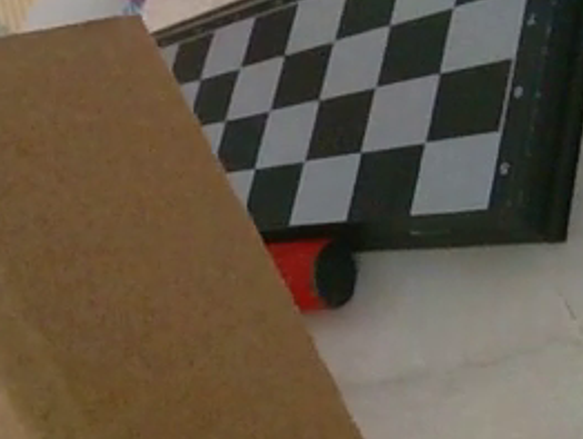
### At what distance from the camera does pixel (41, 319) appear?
About 0.089 m

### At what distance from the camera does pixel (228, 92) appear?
About 0.591 m

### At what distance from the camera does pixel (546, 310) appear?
About 0.427 m

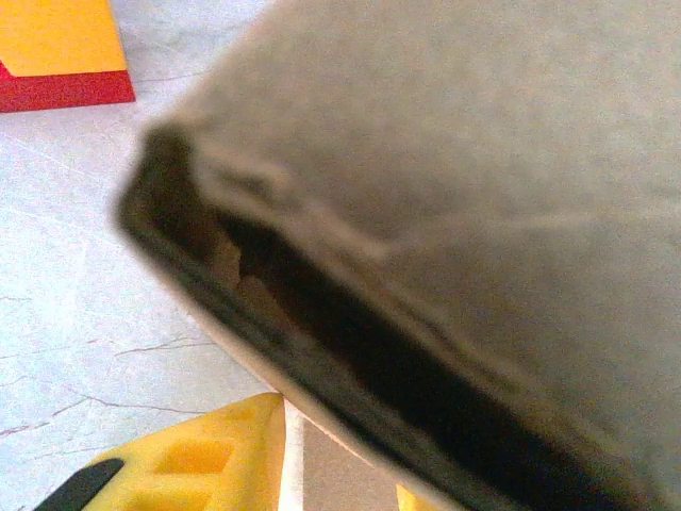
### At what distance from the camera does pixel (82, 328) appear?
About 0.134 m

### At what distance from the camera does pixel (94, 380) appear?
About 0.132 m

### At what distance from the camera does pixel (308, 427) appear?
About 0.148 m

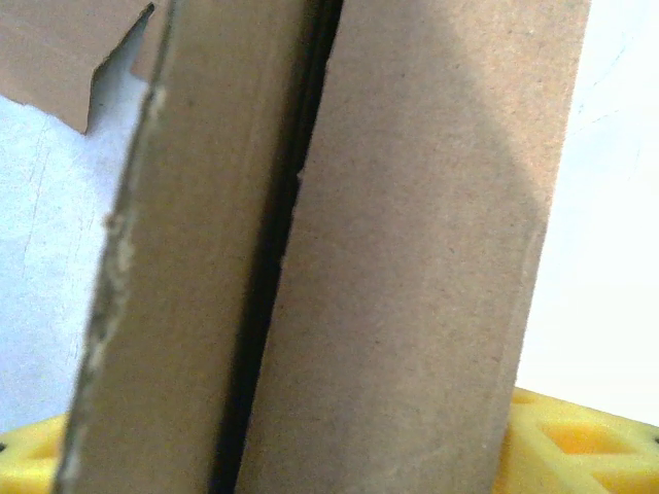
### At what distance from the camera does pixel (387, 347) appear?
About 0.056 m

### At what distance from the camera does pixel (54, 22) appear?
About 0.212 m

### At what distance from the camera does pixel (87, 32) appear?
About 0.210 m

